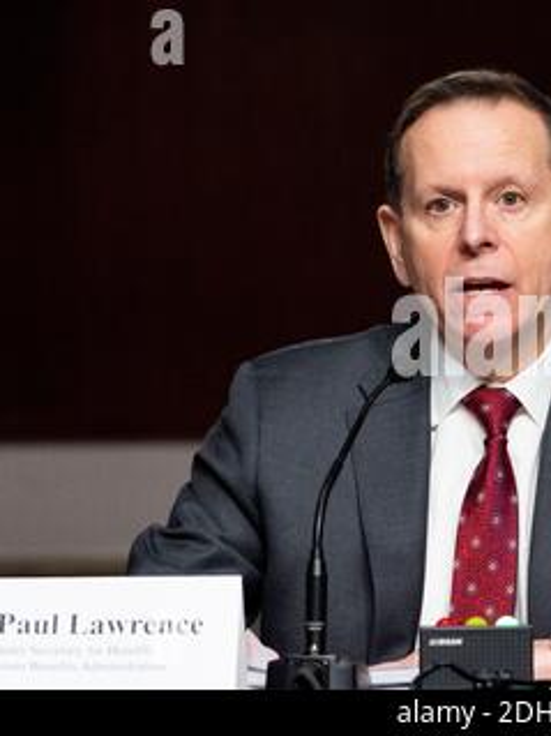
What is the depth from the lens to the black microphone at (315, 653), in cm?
280.6
